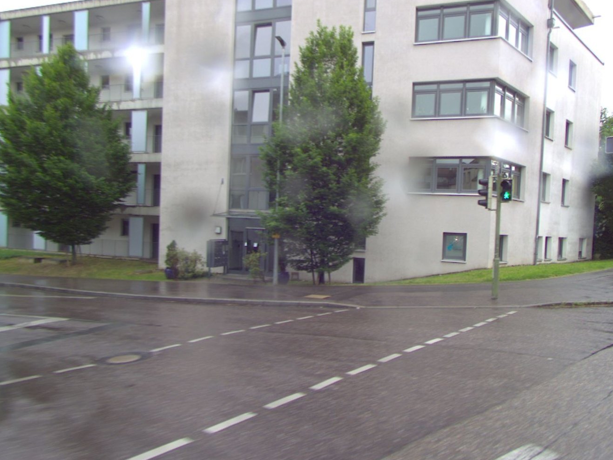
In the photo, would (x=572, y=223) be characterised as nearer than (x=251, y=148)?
No

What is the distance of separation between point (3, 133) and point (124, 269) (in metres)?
7.57

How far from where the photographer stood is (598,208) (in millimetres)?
27621

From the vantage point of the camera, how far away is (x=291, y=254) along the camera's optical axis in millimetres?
16931

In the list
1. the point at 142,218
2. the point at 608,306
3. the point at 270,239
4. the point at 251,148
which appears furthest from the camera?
the point at 142,218

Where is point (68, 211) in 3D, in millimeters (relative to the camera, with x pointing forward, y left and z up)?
(21624, 10959, 834)

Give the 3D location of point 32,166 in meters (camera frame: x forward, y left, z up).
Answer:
(20.17, 11.73, 2.63)

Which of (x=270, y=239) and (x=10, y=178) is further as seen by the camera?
(x=10, y=178)

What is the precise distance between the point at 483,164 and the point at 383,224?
450 cm

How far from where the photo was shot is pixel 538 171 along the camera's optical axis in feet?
68.0

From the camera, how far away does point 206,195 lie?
2201 centimetres

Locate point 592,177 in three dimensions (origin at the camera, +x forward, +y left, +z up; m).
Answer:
(26.39, -16.39, 2.88)

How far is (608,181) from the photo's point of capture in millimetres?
24855

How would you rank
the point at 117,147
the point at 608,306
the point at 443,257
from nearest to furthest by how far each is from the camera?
the point at 608,306, the point at 443,257, the point at 117,147

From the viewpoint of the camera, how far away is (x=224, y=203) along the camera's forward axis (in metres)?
21.7

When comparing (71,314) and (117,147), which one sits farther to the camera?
(117,147)

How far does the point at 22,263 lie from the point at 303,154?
1831 cm

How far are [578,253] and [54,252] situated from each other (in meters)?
30.0

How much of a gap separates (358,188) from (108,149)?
13499mm

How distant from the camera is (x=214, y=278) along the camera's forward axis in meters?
19.3

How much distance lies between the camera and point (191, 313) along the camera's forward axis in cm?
1097

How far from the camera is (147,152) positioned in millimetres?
26367

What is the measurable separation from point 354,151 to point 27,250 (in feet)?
72.9
